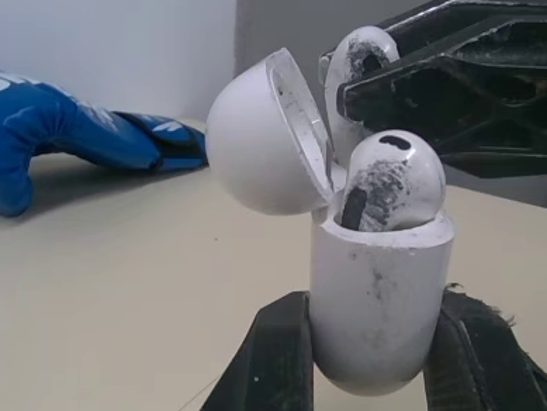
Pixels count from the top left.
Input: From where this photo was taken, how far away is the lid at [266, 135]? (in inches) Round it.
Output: 3
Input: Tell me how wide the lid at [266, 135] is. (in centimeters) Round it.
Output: 2
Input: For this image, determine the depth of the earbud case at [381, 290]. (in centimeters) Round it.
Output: 7
